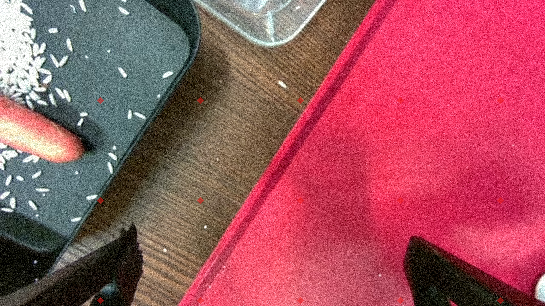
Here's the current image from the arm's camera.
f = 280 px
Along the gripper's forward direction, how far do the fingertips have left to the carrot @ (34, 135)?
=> Roughly 6.2 cm.
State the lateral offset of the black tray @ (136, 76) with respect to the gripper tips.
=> 8.1 cm to the left.
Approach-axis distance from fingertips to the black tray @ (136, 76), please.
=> Roughly 9.7 cm.
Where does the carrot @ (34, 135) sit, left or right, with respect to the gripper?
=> Left.
